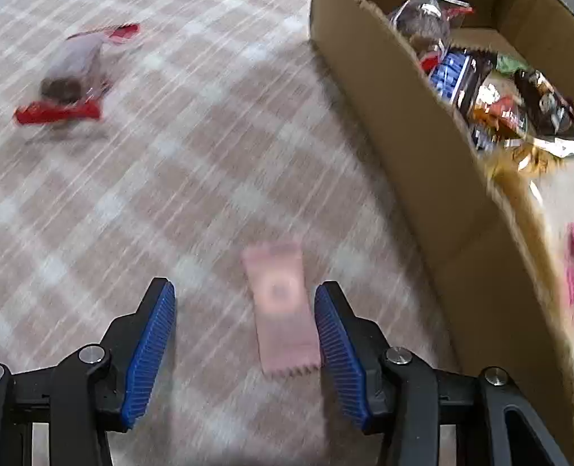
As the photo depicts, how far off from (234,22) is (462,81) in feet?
0.462

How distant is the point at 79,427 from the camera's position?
0.171 feet

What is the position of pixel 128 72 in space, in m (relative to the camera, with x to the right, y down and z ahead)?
(-0.089, -0.091, 0.168)

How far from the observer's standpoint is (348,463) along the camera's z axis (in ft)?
0.347

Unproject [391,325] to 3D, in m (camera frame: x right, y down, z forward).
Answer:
(0.040, 0.036, 0.126)

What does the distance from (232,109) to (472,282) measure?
0.129m

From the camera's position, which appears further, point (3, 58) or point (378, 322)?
point (3, 58)

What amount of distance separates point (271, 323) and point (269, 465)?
2.13 inches

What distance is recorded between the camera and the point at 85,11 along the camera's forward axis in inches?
7.72

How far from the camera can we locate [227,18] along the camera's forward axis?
0.188m

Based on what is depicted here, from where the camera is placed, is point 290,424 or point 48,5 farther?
point 48,5

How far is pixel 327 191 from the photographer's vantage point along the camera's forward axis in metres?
0.146

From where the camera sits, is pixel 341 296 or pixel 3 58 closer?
pixel 341 296

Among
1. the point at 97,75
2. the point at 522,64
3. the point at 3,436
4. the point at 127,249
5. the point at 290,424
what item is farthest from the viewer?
the point at 522,64

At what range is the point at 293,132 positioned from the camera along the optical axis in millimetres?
156

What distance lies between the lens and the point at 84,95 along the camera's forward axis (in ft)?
0.453

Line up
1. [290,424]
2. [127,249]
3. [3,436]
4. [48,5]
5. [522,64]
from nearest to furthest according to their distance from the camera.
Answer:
[3,436] → [290,424] → [127,249] → [522,64] → [48,5]

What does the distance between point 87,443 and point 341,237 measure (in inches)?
4.47

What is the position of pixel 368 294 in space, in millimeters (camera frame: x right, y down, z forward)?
(32, 24, 130)

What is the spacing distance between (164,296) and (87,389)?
0.158 feet

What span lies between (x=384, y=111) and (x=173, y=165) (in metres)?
0.093

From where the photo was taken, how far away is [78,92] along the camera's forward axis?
0.137 m

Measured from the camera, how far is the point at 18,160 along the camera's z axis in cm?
14.3
